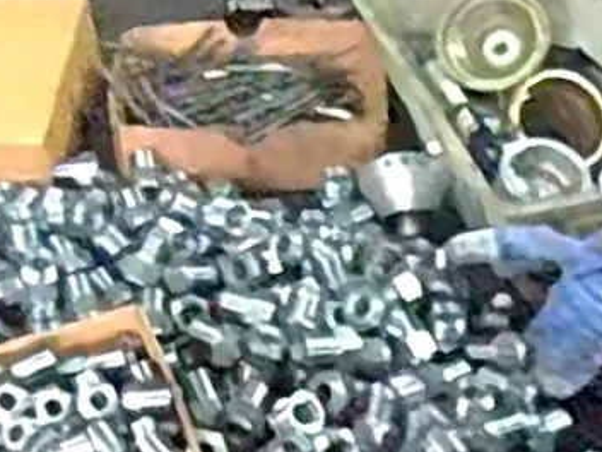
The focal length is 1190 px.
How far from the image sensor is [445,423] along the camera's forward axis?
581 millimetres

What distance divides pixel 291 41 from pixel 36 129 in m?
0.200

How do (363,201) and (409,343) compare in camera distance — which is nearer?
(409,343)

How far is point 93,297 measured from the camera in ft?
2.058

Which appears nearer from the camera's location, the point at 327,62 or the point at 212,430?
the point at 212,430

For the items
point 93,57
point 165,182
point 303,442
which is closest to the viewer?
point 303,442

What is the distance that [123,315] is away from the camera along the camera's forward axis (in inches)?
21.04

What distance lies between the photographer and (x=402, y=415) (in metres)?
0.574

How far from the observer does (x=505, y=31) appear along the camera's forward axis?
832 mm

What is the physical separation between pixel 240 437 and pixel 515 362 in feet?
0.494

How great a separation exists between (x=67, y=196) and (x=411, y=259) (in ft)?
0.663

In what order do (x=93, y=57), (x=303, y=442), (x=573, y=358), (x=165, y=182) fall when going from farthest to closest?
(x=93, y=57), (x=165, y=182), (x=573, y=358), (x=303, y=442)

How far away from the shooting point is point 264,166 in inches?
28.75

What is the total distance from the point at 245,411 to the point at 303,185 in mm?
199

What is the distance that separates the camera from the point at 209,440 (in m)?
0.559

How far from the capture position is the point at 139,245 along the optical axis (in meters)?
0.649

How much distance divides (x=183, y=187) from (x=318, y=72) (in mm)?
153

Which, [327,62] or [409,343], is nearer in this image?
[409,343]

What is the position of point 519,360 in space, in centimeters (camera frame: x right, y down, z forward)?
(10.8, 6.7, 62.5)

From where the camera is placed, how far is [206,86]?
2.575 feet

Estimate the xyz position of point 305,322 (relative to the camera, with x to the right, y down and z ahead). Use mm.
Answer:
(2, 47, 593)

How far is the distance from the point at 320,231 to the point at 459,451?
17.5 centimetres

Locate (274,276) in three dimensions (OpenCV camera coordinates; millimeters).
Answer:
(-15, 27, 648)
